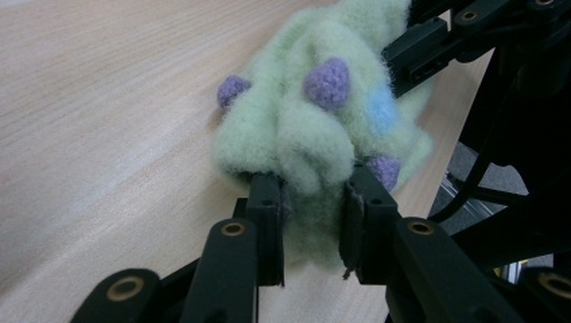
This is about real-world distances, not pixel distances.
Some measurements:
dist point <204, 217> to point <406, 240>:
2.8 inches.
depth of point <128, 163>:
4.1 inches.
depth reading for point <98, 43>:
4.7 inches.
